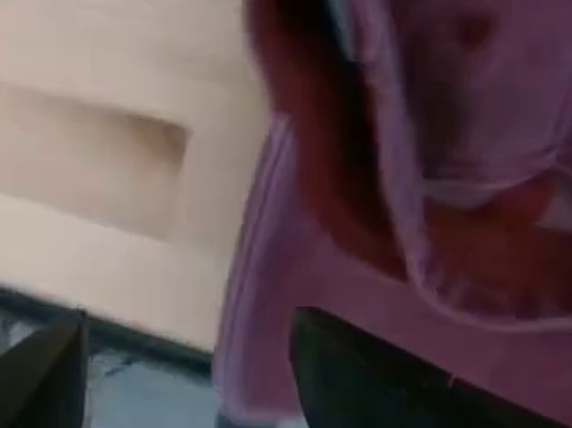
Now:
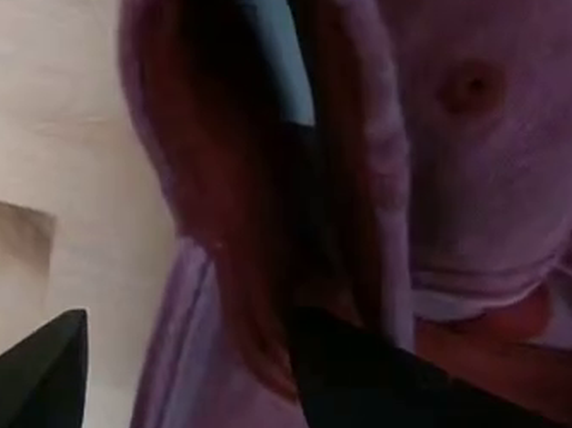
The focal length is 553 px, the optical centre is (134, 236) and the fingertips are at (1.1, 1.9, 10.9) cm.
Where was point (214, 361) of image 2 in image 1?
[287, 212]
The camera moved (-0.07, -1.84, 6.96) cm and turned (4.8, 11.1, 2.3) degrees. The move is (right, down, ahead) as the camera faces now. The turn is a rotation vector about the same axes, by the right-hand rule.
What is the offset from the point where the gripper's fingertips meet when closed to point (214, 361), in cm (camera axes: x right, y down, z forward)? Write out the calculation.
In image 1: (287, 212)
Lens distortion: small
Corrected for the turn = (287, 212) rotated by (-4.8, -11.1, -2.3) degrees = (176, 255)
Shift in y = 255 - 361 = -106 px
Pixels from centre = 255 - 236 = 19 px
Depth = (focal length * move down - pixels from centre * move ahead) / shift = (553 * (-1.84) - 19 * 6.96) / (-106) = (-1017.52 - 132.24) / (-106) = -1149.76 / (-106) = 10.8 cm
Right of the camera = (x - centre x) * depth / focal length = (214 - 134) * 10.8 / 553 = 1.6 cm
Down from the camera = (y - centre y) * depth / focal length = (361 - 236) * 10.8 / 553 = 2.4 cm
From the fingertips = (right, down, depth) - fingertips = (1.6, 2.4, 10.8) - (1.1, 1.9, 10.9) = (0.5, 0.5, -0.1) cm
Would the fingertips close on that exact spot? yes
